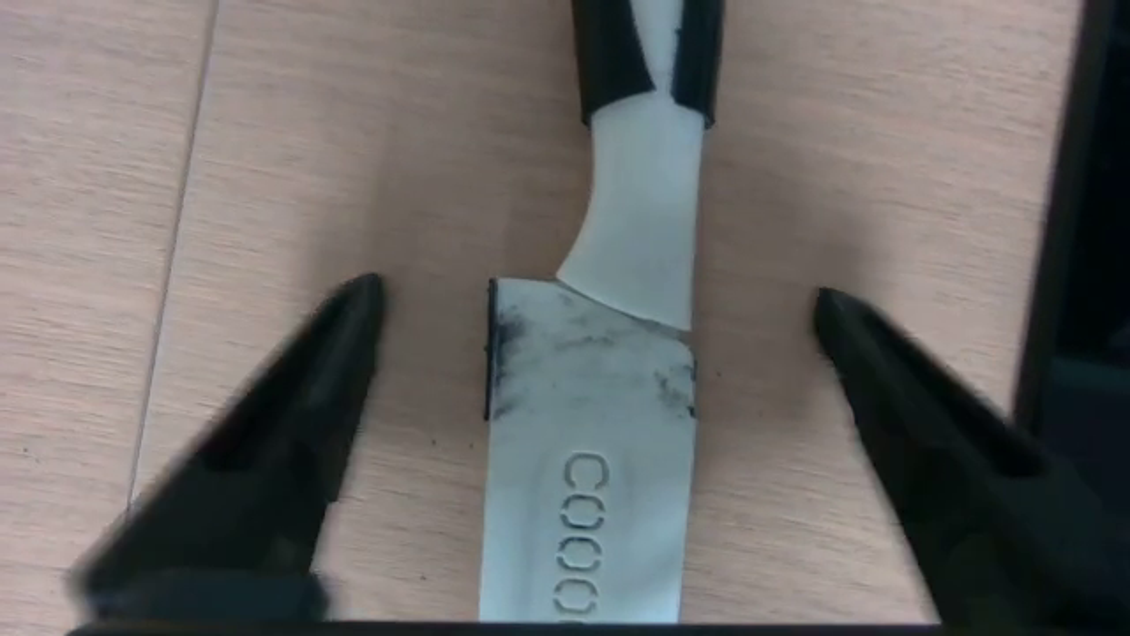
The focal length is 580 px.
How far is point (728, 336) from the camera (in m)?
0.14
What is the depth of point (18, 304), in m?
0.14
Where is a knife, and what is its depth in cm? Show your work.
Location: (590, 359)
Endpoints: (490, 303), (691, 316)
Apparent size = √((691 - 490)² + (316 - 303)²) = 201 px
Physical size ≈ 4.6 cm
Depth = focal length · physical size / apparent size = 580 · 4.6 / 201 = 13.3 cm
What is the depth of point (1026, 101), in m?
0.15
